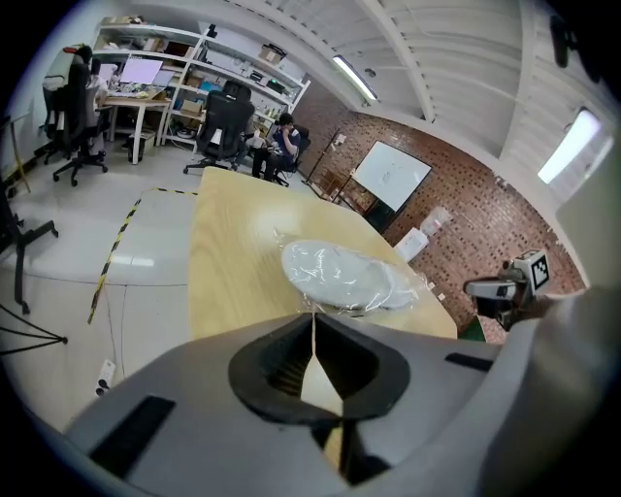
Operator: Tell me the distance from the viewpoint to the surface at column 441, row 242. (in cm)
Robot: Roughly 191.6 centimeters.
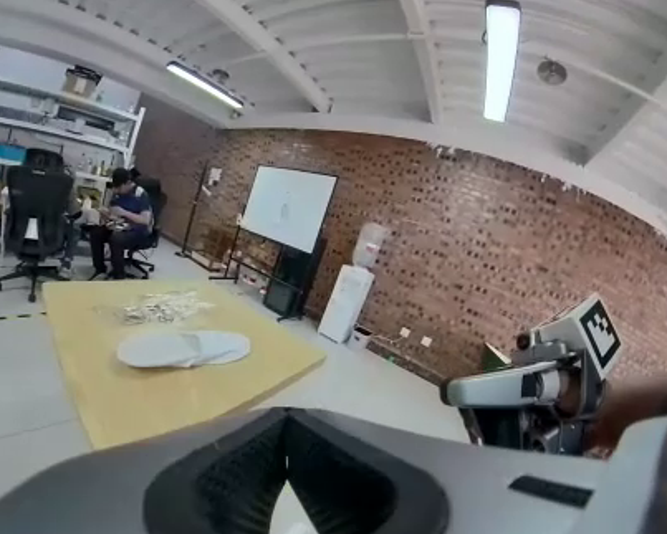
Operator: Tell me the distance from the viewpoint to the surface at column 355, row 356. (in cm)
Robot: Roughly 261.3 centimeters.
